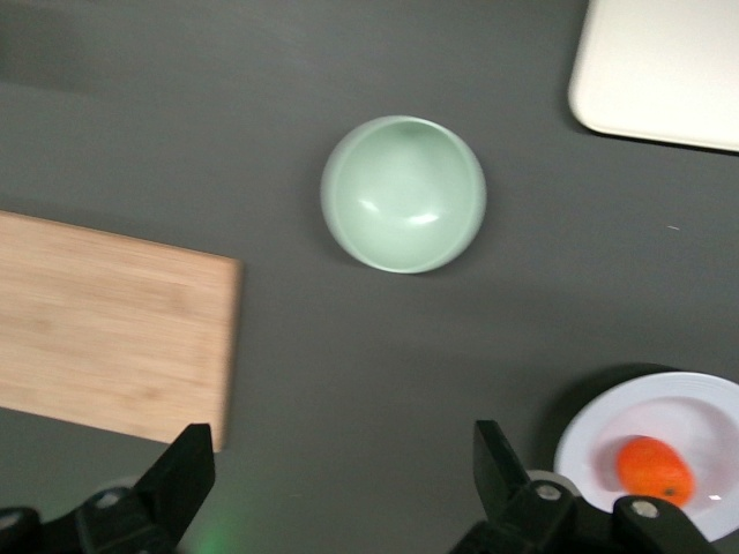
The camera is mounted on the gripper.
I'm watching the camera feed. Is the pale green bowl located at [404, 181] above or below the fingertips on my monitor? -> The pale green bowl located at [404, 181] appears above the fingertips in the photo.
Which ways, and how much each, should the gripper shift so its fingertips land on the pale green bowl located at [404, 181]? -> The move is 1.6 inches to the right, 5.3 inches up and 11.0 inches forward.
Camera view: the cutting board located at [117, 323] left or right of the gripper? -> Looks like left.
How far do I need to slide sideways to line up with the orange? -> It comes to 11.5 inches to the right.
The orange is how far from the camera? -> 17.7 inches, roughly.
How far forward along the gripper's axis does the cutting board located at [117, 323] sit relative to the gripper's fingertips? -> 12.9 inches.
